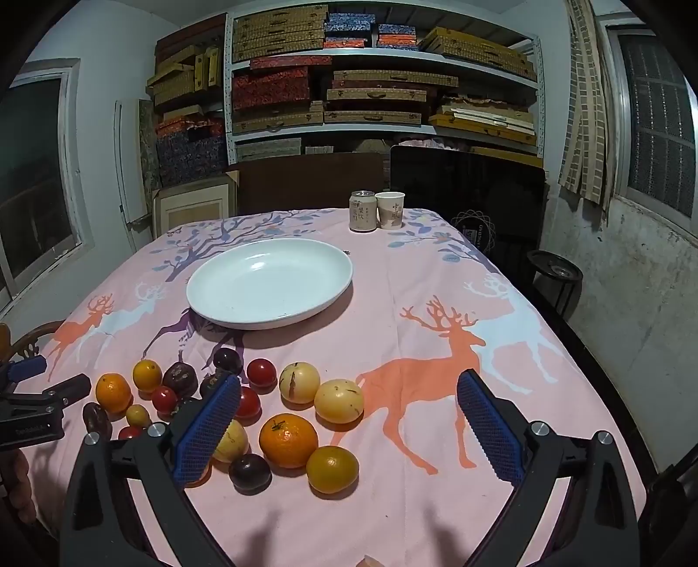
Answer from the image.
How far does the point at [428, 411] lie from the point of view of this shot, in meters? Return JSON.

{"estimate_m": 0.23}

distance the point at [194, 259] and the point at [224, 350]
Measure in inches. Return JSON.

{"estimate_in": 14}

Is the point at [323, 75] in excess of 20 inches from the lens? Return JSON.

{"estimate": true}

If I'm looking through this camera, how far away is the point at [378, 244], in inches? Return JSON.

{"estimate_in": 22}

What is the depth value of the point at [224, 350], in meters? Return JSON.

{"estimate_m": 0.27}

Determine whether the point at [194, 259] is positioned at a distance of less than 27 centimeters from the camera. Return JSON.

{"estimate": false}

